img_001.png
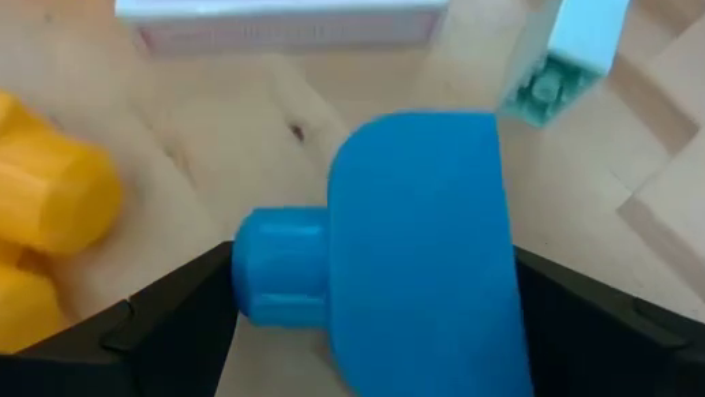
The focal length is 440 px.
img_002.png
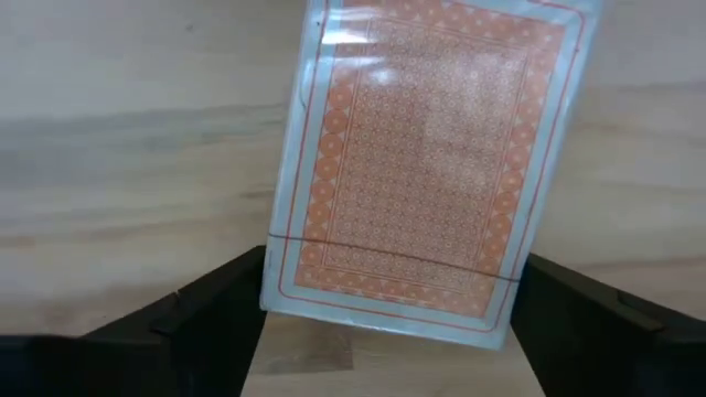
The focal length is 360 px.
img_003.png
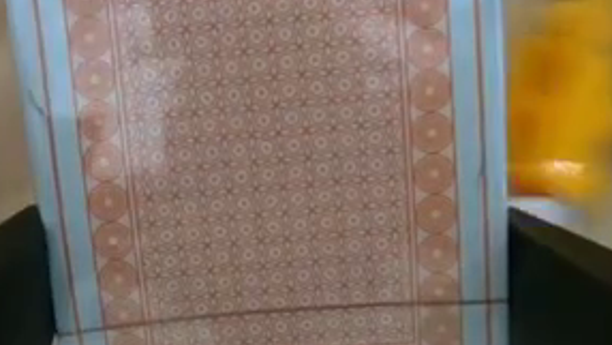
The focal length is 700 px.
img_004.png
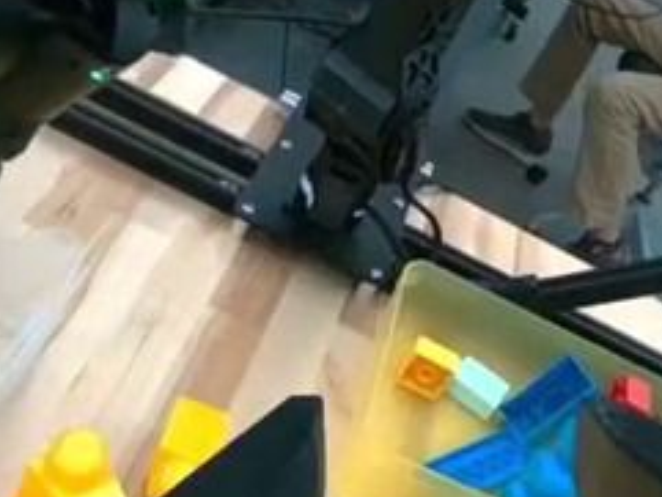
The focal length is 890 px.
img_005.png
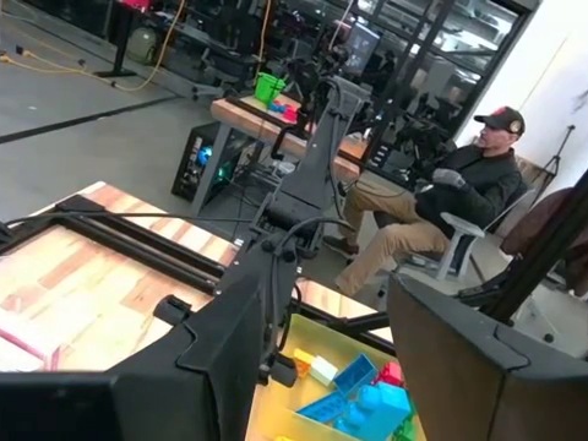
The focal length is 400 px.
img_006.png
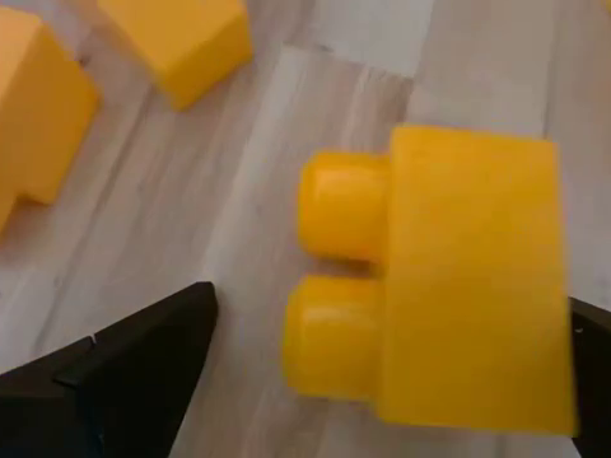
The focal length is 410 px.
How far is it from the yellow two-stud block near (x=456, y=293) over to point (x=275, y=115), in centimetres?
7.9
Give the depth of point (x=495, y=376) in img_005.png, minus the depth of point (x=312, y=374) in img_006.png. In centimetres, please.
-2.6
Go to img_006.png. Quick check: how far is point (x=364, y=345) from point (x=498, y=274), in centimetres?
3.1
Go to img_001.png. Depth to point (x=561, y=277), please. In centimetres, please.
8.5
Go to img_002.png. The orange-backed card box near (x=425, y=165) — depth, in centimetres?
8.6
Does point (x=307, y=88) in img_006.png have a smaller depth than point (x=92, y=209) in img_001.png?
No
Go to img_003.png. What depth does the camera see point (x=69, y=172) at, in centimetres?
8.9
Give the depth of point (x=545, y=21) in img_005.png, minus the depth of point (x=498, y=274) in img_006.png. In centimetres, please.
368.5
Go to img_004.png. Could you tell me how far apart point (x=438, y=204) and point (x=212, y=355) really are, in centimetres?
32.6
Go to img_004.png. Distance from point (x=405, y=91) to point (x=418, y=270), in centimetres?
12.4
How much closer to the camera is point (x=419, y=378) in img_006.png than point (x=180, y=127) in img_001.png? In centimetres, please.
4.7
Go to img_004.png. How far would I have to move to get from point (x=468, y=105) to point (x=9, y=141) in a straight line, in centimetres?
270.5
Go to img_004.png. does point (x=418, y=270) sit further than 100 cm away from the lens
No
